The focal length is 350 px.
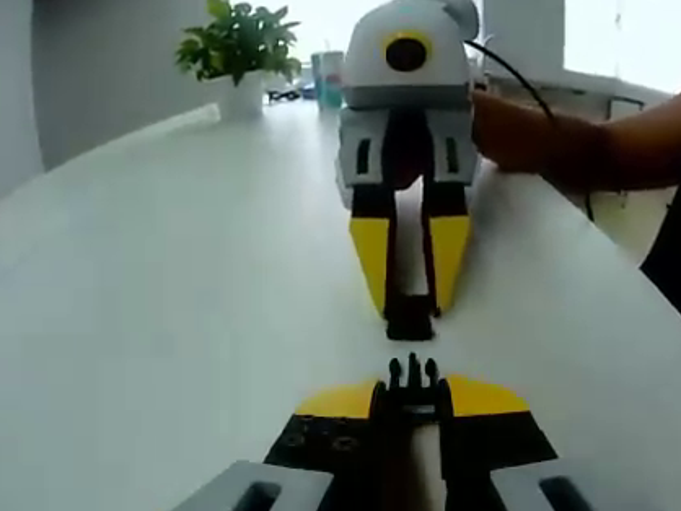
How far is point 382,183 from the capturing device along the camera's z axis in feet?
0.61

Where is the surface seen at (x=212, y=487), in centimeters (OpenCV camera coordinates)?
(-2.9, 4.8, 5.7)

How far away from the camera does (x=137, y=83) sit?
2107mm

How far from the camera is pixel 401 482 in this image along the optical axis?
98 mm

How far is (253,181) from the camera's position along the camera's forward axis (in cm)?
38.3

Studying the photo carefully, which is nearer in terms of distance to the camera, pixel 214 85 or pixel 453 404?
pixel 453 404

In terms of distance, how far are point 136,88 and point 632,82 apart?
388.0cm

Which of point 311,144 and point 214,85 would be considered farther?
point 214,85

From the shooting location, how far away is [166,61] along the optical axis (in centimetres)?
201.9

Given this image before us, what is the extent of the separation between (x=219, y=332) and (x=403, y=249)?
0.13m

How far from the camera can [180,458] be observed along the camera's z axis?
10.9cm

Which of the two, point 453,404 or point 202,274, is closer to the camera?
point 453,404

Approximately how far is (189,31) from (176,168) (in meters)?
0.50

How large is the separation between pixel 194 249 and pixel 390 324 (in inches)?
6.66

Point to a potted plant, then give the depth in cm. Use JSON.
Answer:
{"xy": [243, 48], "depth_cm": 74.3}

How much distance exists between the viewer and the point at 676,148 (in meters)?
0.21

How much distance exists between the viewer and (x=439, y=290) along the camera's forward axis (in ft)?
0.55

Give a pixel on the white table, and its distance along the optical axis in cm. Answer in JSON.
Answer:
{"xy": [142, 300], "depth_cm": 20.1}

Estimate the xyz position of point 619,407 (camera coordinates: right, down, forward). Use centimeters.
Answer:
(11.0, 6.8, 9.7)
